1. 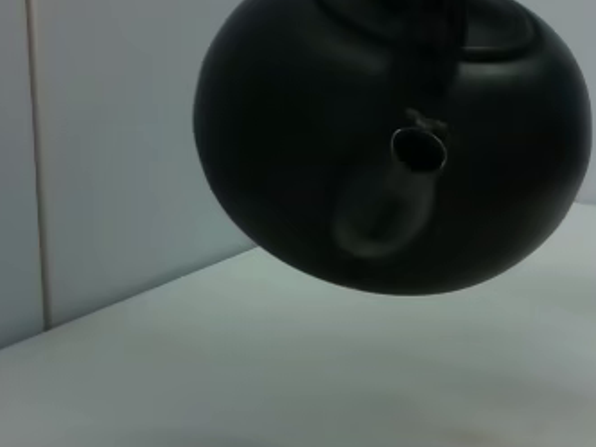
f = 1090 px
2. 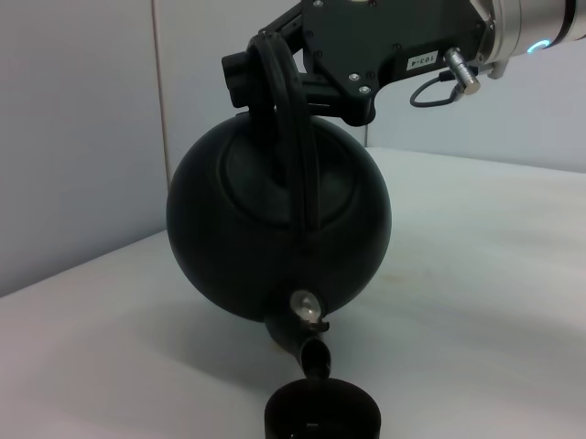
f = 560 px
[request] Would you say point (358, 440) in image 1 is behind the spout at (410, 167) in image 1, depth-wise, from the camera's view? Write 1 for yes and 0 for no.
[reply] 1
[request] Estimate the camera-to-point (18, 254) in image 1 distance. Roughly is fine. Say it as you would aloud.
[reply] Fifty-three centimetres
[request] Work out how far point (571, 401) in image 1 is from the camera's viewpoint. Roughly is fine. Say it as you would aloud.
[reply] Forty-eight centimetres
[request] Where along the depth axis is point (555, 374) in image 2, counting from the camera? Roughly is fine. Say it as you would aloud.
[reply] Thirty-two centimetres
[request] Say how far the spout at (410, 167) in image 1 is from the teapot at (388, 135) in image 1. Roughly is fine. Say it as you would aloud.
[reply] One centimetre
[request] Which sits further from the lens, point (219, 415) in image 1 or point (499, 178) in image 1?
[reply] Point (219, 415) in image 1
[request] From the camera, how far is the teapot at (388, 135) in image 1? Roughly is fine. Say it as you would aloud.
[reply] Thirty centimetres
